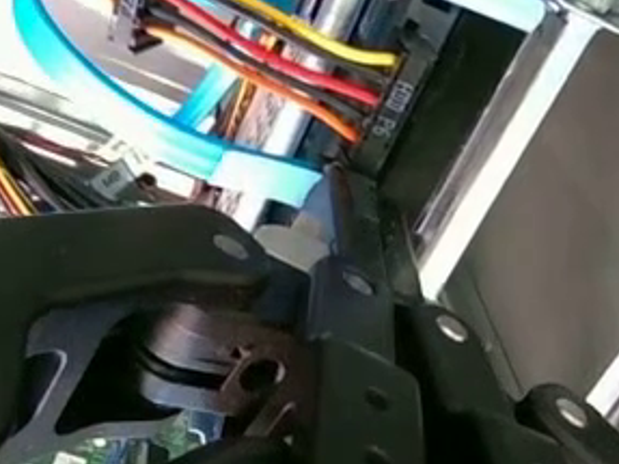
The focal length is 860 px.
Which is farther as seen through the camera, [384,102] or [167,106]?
[167,106]

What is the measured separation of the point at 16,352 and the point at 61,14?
0.25m

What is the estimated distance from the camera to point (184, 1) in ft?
0.47

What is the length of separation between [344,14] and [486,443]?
91 millimetres

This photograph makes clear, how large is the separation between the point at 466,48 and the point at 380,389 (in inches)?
3.18

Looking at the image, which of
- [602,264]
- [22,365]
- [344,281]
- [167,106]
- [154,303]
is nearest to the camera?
[22,365]

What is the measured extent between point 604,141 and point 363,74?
0.13 metres

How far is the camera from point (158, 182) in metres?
0.28

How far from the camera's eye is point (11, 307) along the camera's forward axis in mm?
83

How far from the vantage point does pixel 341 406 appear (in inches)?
3.49

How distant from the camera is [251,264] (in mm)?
112

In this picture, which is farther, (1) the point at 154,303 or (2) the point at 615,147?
(2) the point at 615,147

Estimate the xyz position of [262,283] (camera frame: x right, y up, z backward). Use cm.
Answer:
(-0.6, -0.7, -11.2)

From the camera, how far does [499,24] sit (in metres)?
0.15

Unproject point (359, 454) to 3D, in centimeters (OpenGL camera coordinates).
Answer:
(0.5, -2.2, -8.3)

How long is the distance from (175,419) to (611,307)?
0.456 feet

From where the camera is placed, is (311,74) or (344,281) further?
(311,74)

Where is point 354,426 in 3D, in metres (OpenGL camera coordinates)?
(0.005, -0.020, -0.086)

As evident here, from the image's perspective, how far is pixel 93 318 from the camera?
3.69 inches

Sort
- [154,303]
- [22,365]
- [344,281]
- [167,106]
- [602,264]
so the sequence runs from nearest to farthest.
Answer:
1. [22,365]
2. [154,303]
3. [344,281]
4. [602,264]
5. [167,106]

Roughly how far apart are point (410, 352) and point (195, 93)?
0.15m

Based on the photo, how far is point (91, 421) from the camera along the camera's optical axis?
108 millimetres

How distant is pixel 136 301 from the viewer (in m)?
0.10
